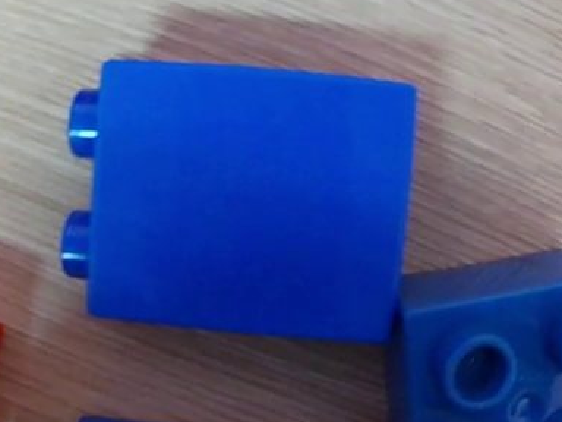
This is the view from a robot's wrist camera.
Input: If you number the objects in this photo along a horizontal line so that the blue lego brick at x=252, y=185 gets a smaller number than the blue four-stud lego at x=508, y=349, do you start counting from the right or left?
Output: left
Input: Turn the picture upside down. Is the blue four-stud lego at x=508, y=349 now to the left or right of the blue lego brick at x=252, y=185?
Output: left
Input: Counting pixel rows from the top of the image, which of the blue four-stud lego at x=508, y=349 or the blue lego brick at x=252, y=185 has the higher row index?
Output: the blue four-stud lego
